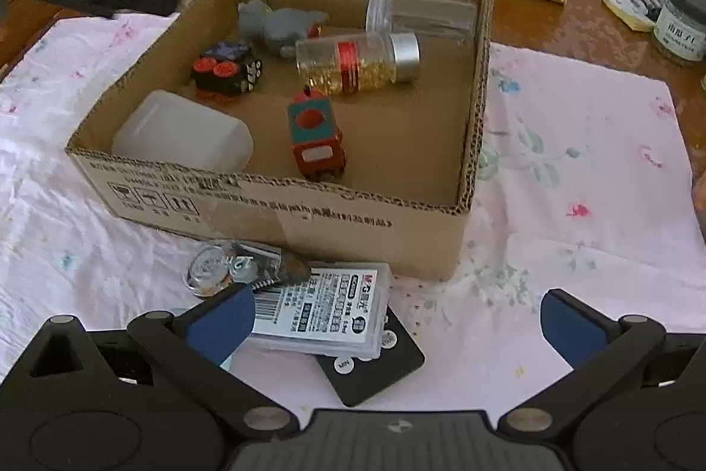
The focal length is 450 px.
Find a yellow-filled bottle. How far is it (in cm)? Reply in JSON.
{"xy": [359, 61], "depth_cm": 31.4}
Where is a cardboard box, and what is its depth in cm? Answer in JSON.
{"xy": [399, 206], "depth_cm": 20.4}
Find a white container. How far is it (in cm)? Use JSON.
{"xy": [170, 129], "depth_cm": 26.4}
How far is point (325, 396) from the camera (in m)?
0.223
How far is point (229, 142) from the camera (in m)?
0.265
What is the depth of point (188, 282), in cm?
24.6
